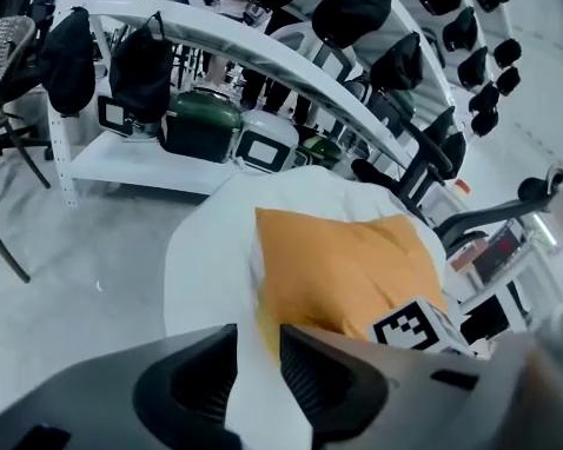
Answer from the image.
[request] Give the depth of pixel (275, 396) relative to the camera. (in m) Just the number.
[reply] 0.256
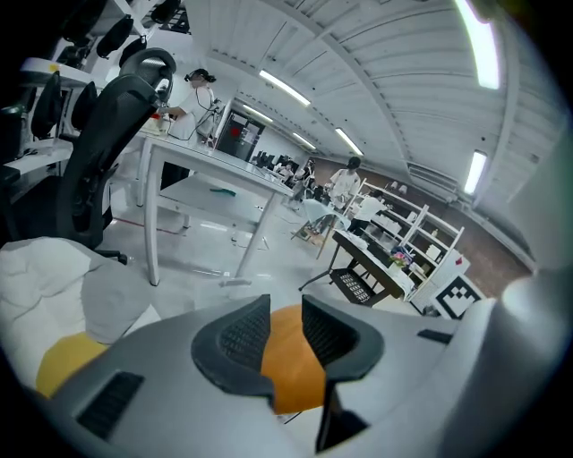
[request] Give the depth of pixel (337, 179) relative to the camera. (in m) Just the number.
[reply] 2.125
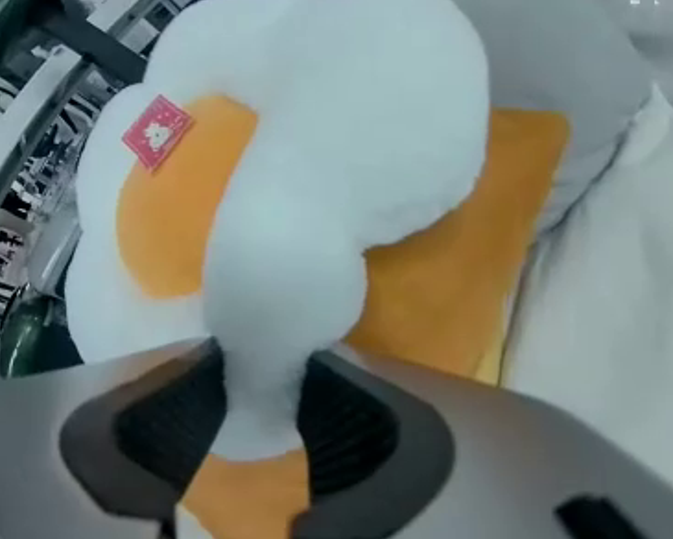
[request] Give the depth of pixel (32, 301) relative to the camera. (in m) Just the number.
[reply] 0.480
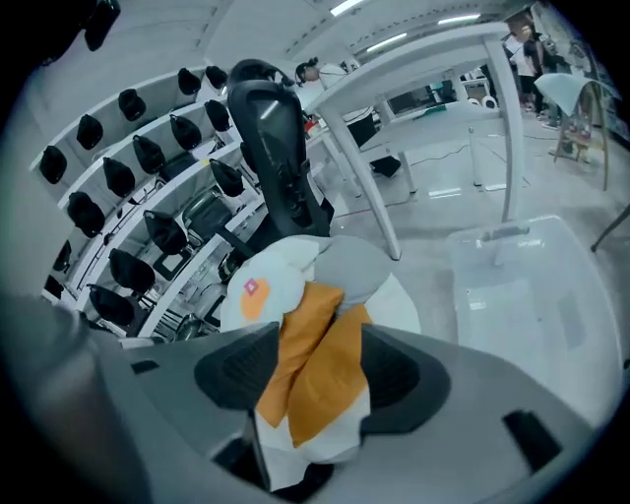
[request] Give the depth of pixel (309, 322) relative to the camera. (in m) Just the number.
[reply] 0.391
